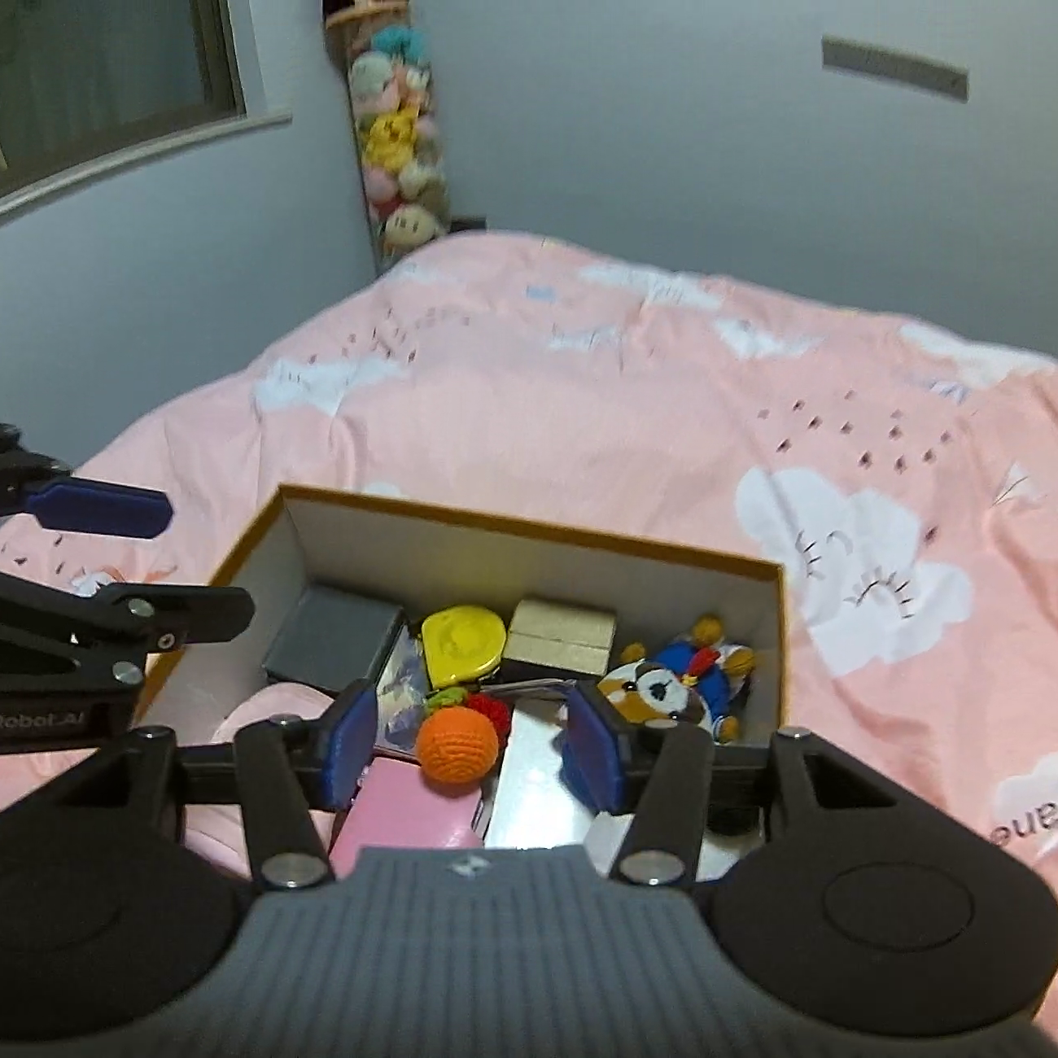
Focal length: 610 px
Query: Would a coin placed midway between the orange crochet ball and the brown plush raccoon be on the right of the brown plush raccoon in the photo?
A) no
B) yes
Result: A)
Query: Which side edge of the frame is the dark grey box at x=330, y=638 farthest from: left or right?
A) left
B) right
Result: B)
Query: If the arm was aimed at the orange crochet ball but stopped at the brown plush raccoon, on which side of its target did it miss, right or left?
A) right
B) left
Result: A)
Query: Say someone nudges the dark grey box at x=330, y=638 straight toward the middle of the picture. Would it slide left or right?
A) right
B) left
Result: A)
